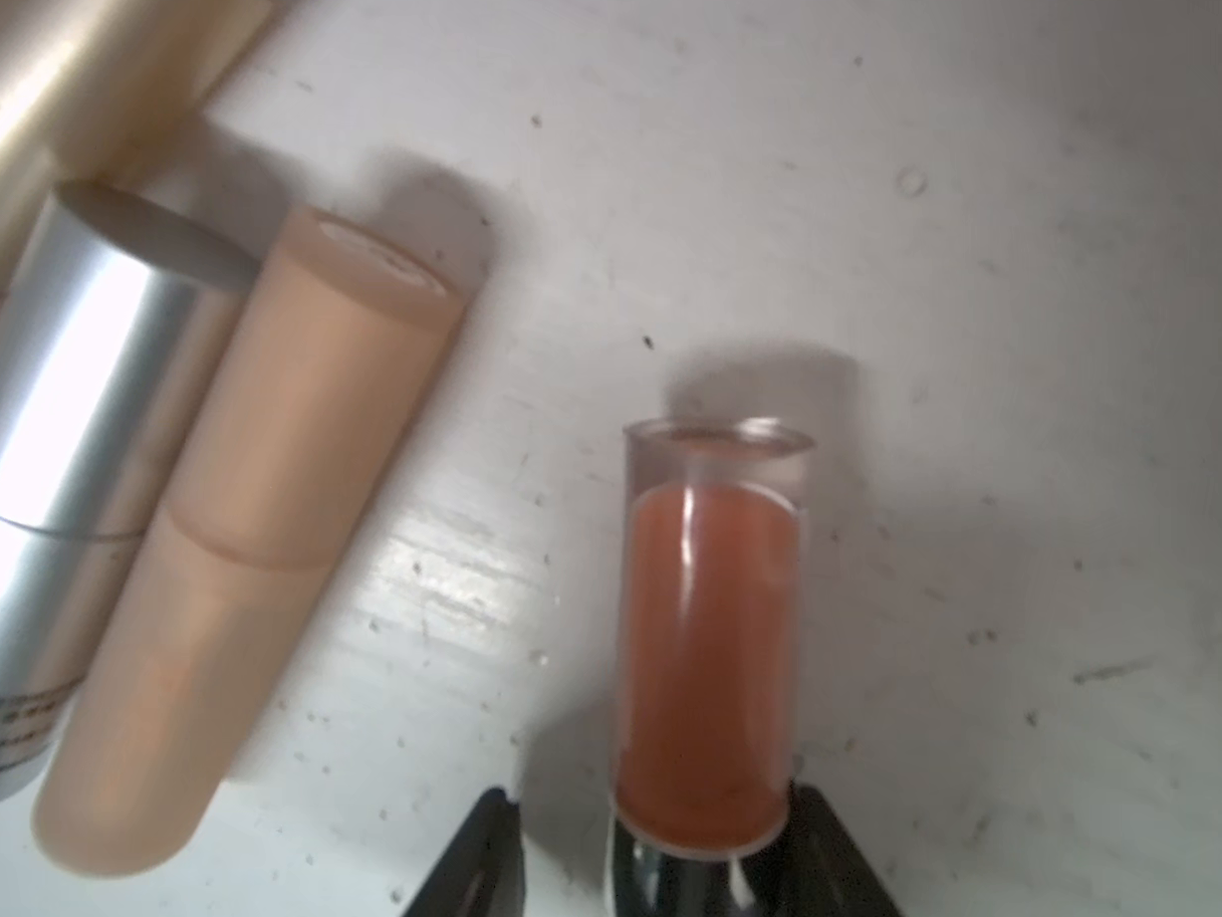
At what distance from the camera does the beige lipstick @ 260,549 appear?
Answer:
Approximately 0.077 meters.
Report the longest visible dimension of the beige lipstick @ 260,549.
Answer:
Approximately 0.083 meters.
